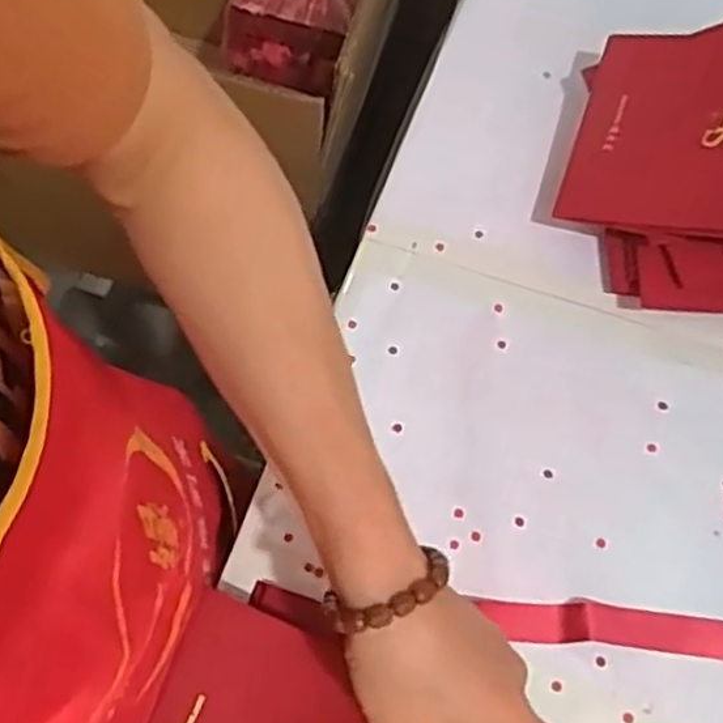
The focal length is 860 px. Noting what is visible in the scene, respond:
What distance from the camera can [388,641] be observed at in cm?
30.9

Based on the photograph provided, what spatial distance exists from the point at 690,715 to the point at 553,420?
170mm

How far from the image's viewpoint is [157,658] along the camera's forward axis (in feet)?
1.223

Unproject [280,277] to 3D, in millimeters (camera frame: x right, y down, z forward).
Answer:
(-31, -31, 315)

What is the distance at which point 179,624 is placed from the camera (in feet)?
1.296

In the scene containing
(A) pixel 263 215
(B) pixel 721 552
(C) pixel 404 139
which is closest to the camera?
(A) pixel 263 215

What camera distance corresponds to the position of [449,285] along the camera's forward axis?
53.9 centimetres

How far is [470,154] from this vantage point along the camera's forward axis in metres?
0.599

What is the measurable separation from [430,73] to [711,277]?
28.0 cm

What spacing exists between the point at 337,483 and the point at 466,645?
8.0 centimetres

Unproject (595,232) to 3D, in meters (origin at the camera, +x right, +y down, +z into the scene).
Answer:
(0.146, -0.082, 0.558)

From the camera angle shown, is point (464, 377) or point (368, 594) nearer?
point (368, 594)

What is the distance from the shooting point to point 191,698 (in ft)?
1.304

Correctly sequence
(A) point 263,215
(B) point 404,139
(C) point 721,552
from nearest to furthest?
(A) point 263,215 → (C) point 721,552 → (B) point 404,139

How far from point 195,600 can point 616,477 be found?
0.248 metres

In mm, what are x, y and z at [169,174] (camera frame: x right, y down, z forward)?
(-68, -66, 299)

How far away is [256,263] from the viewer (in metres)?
0.312

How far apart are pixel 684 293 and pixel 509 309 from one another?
3.92 inches

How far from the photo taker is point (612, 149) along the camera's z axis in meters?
0.549

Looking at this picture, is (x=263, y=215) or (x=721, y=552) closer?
(x=263, y=215)

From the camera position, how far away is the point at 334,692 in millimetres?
399

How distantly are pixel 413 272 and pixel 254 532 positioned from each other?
0.626 ft

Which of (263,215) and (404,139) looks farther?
(404,139)
